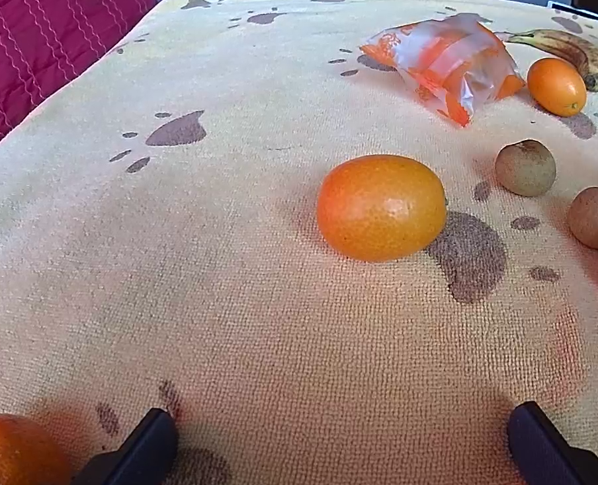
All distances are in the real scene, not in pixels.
Calculate the distance from the point at x=262, y=250 to the point at x=115, y=349. Reply in plain English.
=> Looks like 6.7 cm.
Calculate the distance from the point at x=276, y=12 to the point at x=227, y=152. Reply in plain English.
=> Looks like 28.3 cm.
Calculate the distance from the point at x=43, y=94 to the point at x=40, y=74. Reply in plain English.
=> Looks like 4.8 cm.
How far back is the point at x=43, y=94 relative to the point at x=430, y=127, as seen by the camera? Reply in plain English.
=> That's about 49.0 cm.
Tell me the distance between the camera and the point at x=227, y=152. Reply in plain English.
=> About 20.8 cm from the camera.
Please report the distance between the lens and the point at x=262, y=250. Reply in plain English.
=> The point at x=262, y=250 sits about 15.7 cm away.
Range to the point at x=40, y=74? Reply in plain English.
=> Looks like 68.8 cm.
Is the point at x=276, y=12 less than 100 cm away from where the picture was taken? True or false?
=> True.
